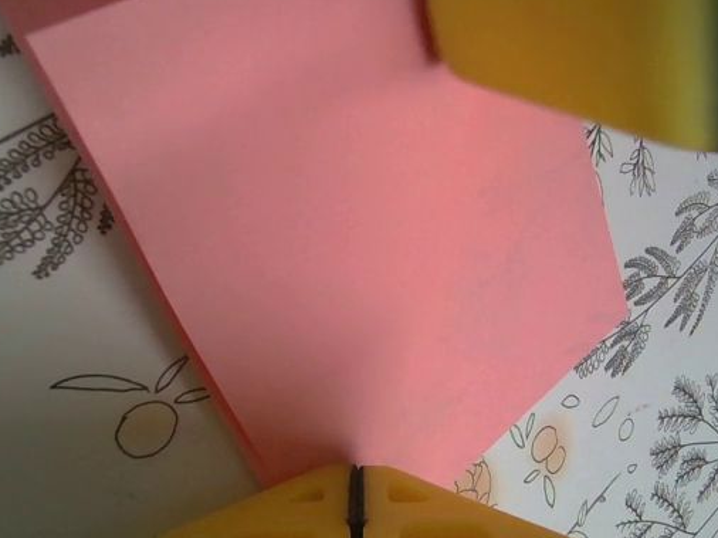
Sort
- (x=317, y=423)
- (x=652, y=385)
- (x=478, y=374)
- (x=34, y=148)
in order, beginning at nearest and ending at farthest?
(x=34, y=148), (x=317, y=423), (x=478, y=374), (x=652, y=385)

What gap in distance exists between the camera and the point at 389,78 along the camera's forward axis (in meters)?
0.091

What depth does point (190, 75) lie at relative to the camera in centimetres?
7.3

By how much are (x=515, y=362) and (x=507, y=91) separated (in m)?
0.059

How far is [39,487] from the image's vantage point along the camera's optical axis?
68mm

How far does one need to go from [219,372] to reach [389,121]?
4.8 cm

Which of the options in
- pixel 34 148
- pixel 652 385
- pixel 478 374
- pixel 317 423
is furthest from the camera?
pixel 652 385

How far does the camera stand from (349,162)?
0.290 feet

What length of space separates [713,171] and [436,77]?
0.104 meters

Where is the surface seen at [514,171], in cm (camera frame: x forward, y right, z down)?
(11.1, 3.1, -1.9)

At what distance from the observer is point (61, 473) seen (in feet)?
0.229

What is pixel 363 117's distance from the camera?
89 millimetres

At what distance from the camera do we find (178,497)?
7.8 cm

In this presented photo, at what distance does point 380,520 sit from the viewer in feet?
0.227

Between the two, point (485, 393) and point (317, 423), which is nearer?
point (317, 423)

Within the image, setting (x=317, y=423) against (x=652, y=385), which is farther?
(x=652, y=385)

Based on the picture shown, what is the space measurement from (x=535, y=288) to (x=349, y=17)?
6.6 centimetres

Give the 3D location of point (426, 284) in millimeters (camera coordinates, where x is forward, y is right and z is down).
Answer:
(100, 12, 3)

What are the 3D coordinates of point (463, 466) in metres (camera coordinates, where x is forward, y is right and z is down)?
(0.110, 0.021, 0.040)

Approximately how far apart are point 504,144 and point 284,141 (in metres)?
0.048

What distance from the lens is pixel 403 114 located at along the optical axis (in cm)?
9.4

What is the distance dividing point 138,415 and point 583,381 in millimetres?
100

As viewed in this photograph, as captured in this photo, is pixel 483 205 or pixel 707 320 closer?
pixel 483 205
